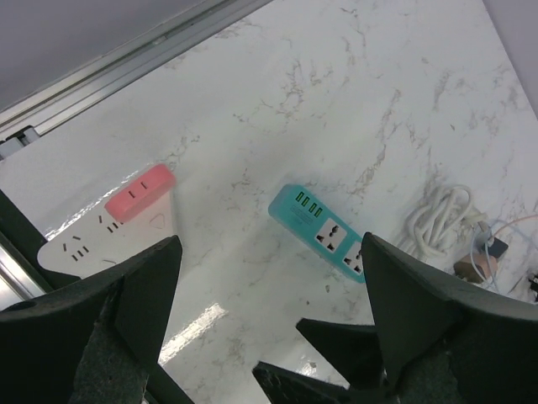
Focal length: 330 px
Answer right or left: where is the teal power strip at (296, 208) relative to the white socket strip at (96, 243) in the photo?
right
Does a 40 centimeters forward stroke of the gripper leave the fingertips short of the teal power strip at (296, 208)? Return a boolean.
False
